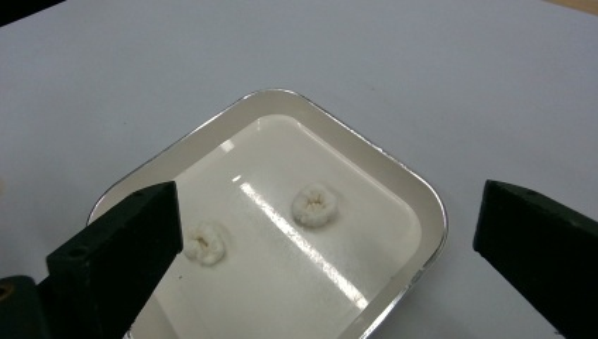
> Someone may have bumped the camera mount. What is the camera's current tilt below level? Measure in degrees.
55
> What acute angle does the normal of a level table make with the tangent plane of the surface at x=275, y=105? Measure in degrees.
20
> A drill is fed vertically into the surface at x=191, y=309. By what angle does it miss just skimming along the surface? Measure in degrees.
89
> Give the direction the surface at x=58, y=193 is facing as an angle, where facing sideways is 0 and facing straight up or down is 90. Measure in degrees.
90
